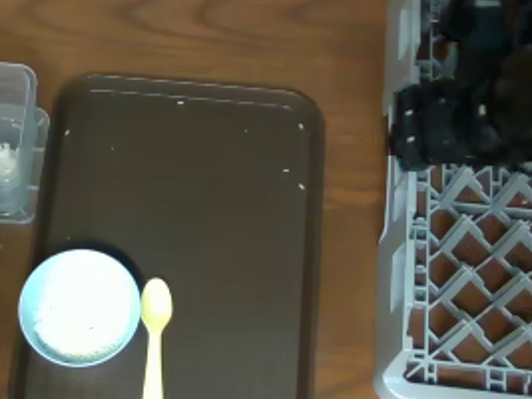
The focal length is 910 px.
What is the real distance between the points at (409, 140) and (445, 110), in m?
0.035
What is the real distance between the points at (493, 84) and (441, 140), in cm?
6.1
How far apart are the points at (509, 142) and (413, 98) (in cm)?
9.1
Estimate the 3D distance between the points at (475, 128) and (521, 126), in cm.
5.2
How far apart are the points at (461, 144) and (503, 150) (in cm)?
3.3
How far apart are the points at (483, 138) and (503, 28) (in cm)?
8.4
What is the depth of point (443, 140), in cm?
70.4
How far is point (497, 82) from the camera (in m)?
0.655
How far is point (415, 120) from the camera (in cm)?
72.3
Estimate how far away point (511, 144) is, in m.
0.666
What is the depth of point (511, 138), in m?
0.654
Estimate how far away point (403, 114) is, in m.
0.722
